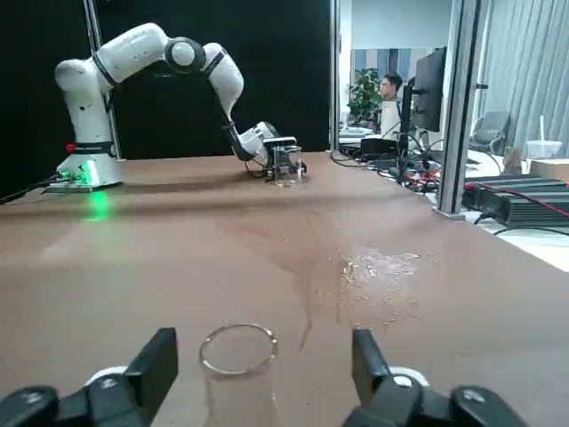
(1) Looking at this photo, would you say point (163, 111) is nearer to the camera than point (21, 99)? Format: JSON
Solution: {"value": false}
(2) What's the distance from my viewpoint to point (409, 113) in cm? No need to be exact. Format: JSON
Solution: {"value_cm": 164}
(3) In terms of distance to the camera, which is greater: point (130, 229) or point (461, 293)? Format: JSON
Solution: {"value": "point (130, 229)"}
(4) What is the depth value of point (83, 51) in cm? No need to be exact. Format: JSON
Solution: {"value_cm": 146}
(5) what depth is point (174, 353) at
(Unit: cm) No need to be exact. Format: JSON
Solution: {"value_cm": 14}
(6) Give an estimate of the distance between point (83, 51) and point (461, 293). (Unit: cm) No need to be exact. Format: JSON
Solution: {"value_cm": 169}
